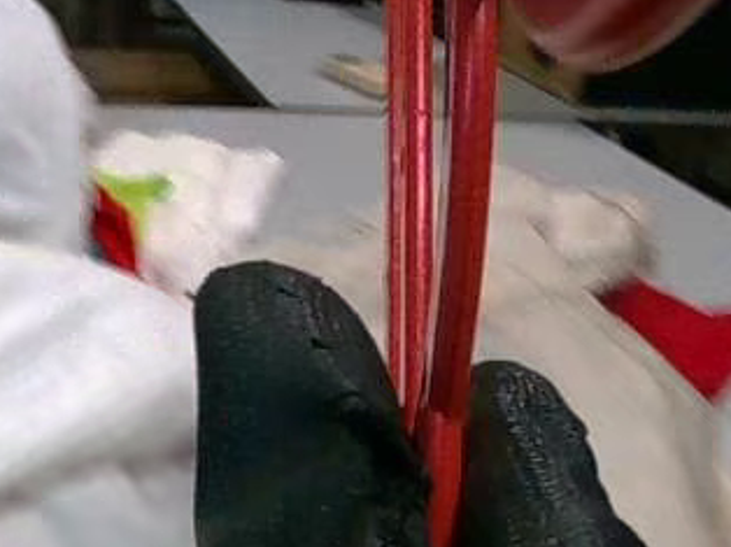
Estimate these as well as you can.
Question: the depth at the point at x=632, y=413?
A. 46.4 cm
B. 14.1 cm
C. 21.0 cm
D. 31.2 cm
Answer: D

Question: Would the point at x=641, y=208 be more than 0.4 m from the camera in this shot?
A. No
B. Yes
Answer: B

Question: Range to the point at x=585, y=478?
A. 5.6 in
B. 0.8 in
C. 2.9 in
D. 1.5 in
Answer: C

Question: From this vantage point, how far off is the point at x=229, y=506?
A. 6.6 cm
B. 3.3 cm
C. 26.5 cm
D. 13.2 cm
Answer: A

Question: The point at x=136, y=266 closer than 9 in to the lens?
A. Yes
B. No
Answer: B

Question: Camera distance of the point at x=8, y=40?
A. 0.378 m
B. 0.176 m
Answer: A

